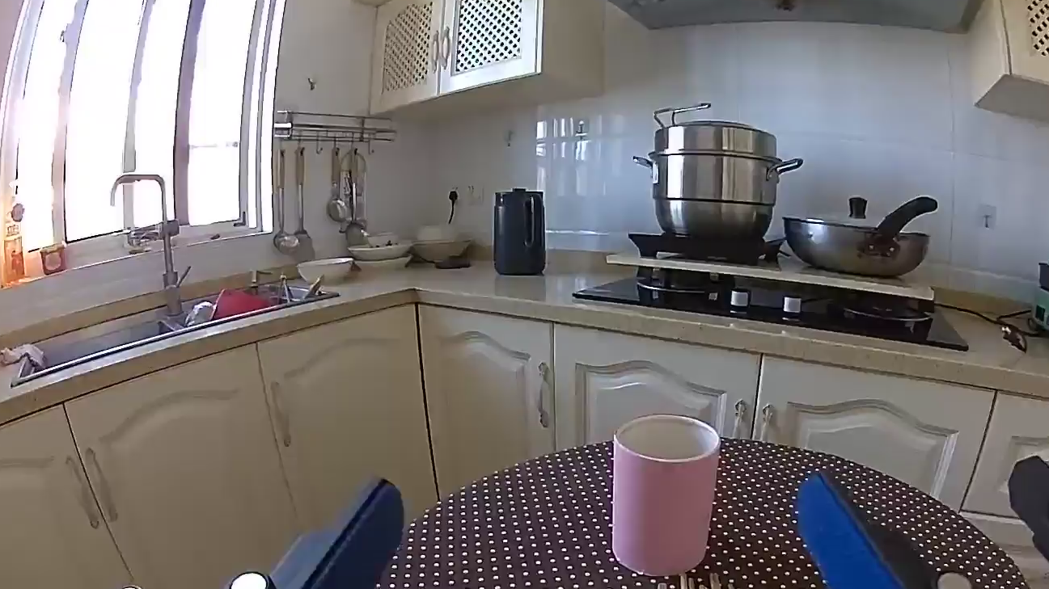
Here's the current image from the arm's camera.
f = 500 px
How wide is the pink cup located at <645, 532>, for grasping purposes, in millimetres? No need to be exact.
77 millimeters
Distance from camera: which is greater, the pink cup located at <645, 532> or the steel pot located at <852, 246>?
the steel pot
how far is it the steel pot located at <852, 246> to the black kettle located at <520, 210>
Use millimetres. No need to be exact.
829 millimeters
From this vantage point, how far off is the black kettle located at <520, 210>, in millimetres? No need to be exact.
1271 millimeters
